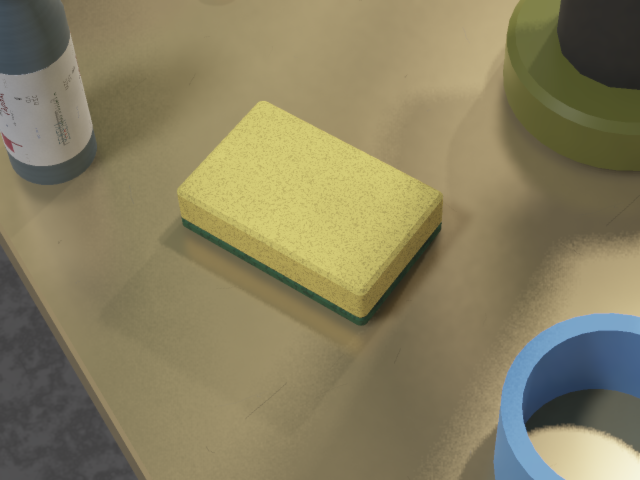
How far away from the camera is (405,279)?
69.9 cm

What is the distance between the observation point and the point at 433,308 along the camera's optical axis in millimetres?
690

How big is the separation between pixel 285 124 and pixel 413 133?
2.74 inches

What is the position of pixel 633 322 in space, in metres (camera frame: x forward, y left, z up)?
(0.625, -0.130, -0.034)

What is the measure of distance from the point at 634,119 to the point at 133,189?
0.791ft

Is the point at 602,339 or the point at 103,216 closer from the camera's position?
the point at 602,339

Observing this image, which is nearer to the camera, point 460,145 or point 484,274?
point 484,274

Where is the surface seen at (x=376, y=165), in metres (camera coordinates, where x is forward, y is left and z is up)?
(0.704, -0.026, 0.035)

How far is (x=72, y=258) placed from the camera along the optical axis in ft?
2.338

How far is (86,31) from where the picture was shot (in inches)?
31.42

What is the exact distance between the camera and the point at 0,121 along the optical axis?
2.333 feet

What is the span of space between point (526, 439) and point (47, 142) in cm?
27.1

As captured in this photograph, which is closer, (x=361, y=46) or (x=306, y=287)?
(x=306, y=287)

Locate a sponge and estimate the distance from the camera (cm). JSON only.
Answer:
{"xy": [311, 211], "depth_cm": 69.0}

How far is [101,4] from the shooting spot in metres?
0.809

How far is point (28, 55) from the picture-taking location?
0.665m

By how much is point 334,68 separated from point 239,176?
10.5cm

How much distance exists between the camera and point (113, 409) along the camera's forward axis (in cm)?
66.4
